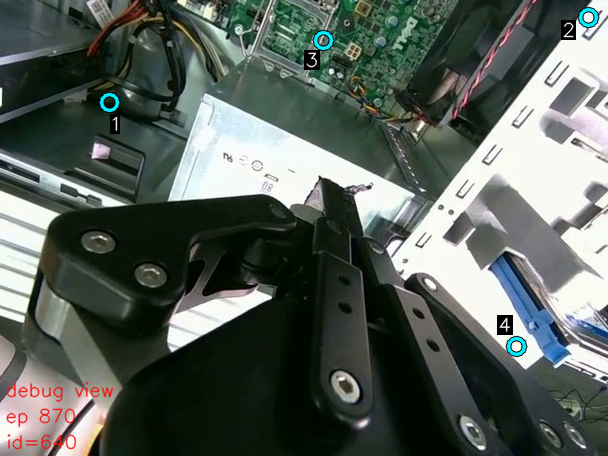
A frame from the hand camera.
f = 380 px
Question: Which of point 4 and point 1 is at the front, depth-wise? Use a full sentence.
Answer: When point 4 and point 1 are compared by distance to the camera, the closer is point 1.

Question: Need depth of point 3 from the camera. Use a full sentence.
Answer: The camera sees point 3 at a depth of 30.4 cm.

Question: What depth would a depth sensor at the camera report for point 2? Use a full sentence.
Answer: Point 2 is at a depth of 15.8 cm.

